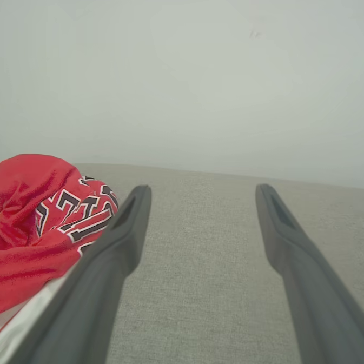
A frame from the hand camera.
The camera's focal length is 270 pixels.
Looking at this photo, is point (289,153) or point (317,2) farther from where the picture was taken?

Point (289,153)

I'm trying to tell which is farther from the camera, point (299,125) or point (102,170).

Point (299,125)

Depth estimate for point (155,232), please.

Approx. 0.336 m

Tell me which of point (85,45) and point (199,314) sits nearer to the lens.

Point (199,314)

